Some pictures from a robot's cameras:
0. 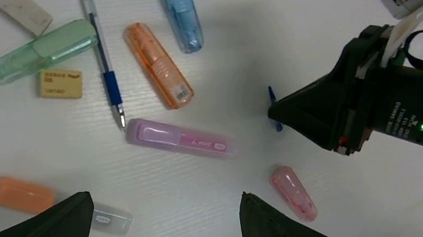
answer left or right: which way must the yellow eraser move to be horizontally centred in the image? right
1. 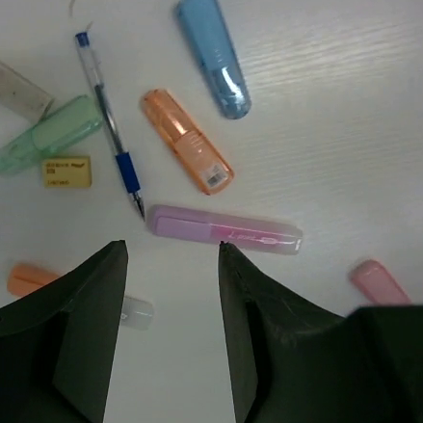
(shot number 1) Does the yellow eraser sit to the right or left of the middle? left
